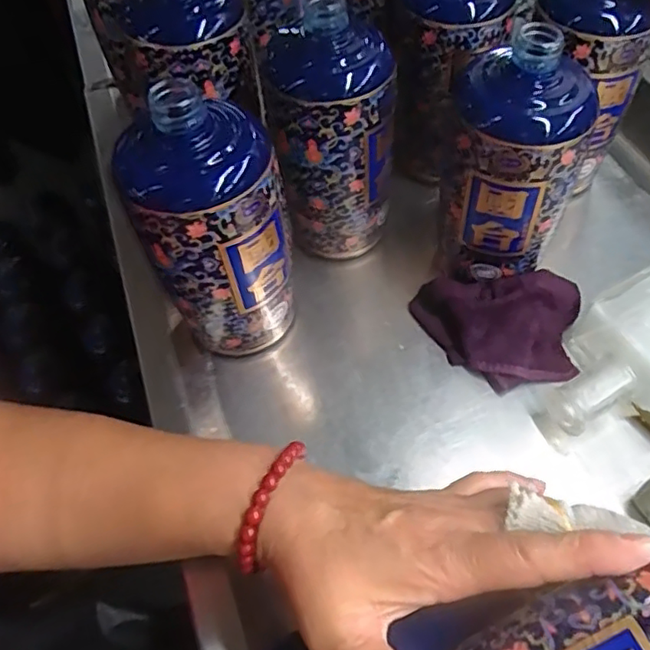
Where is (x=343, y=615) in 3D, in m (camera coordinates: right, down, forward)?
(0.008, 0.109, 0.242)

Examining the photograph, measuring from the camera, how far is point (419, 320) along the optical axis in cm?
42.3

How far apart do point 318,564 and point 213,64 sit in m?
0.302

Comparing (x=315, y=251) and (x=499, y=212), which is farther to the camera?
(x=315, y=251)

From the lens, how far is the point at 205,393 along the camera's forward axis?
41.7 cm

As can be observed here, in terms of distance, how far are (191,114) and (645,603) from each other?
273 millimetres

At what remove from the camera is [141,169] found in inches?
11.98

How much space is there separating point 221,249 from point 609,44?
275 mm

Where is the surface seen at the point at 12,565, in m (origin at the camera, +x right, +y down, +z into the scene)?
(-0.158, 0.120, 0.335)

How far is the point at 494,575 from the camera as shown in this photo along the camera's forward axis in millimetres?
239

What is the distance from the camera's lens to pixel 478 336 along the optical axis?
0.390 metres

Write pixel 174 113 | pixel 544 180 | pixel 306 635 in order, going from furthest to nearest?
pixel 544 180 → pixel 174 113 → pixel 306 635

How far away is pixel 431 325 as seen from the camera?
41.5 centimetres

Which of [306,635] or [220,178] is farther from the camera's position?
[220,178]

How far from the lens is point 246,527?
27.9 centimetres

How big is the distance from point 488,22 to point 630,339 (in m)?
0.224

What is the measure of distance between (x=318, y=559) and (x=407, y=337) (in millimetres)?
196

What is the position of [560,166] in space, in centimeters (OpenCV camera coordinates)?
(13.1, -8.8, 31.5)

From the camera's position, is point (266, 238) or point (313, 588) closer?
point (313, 588)

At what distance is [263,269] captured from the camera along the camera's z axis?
1.145ft

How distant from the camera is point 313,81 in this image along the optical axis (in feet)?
1.111

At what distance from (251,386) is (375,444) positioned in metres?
0.094

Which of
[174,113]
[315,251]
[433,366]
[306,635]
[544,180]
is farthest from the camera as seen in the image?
[315,251]
